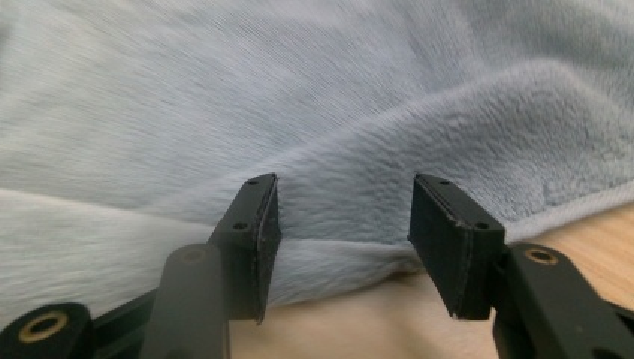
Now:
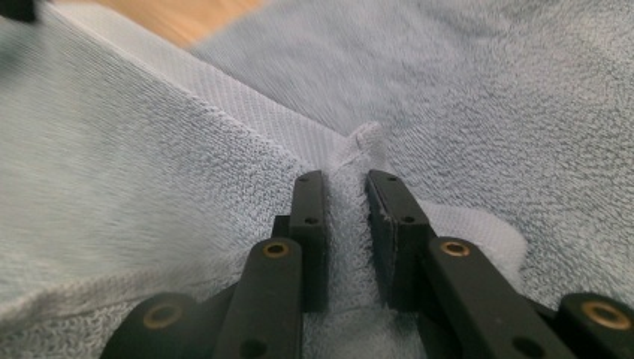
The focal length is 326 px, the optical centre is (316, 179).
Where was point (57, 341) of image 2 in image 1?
out of view
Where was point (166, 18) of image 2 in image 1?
out of view
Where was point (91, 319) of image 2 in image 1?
out of view
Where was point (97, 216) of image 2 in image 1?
out of view
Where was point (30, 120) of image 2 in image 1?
out of view
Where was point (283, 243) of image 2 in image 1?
on the gripper
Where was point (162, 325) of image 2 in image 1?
on the gripper
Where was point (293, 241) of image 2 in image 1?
on the gripper
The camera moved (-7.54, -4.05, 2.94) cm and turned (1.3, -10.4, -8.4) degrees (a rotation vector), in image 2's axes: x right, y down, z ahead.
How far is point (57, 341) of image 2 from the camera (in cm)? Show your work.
In image 1: out of view, so can't triangulate
Estimated depth ~ 9.1 cm
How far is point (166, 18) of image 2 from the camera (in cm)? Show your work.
In image 1: out of view, so can't triangulate
Estimated depth ~ 21.8 cm
